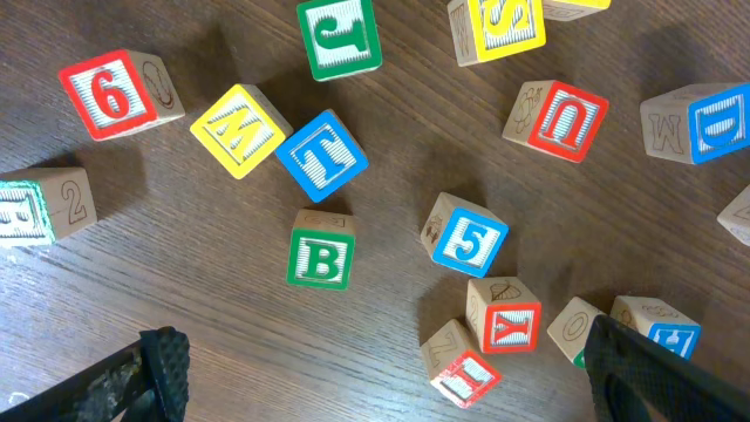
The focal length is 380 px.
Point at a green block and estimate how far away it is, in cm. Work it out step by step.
Pixel: (336, 21)
Edges: (305, 43), (376, 28)
Apparent span = sqrt((376 - 305)**2 + (43 - 28)**2) = 73 px
True span ~ 3.0 cm
Distance = focal length * true span / apparent span = 380 * 3.0 / 73 = 15.6 cm
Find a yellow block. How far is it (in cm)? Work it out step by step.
Pixel: (238, 130)
Edges: (217, 102), (267, 156)
Apparent span = sqrt((267 - 217)**2 + (156 - 102)**2) = 74 px
True span ~ 3.0 cm
Distance = focal length * true span / apparent span = 380 * 3.0 / 74 = 15.4 cm
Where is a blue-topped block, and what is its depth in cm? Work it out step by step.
Pixel: (321, 156)
Edges: (294, 177), (351, 135)
Apparent span = sqrt((351 - 294)**2 + (177 - 135)**2) = 71 px
True span ~ 3.1 cm
Distance = focal length * true span / apparent span = 380 * 3.1 / 71 = 16.6 cm
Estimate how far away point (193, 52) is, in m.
0.180
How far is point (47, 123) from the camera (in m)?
0.185
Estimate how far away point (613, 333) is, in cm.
7.9
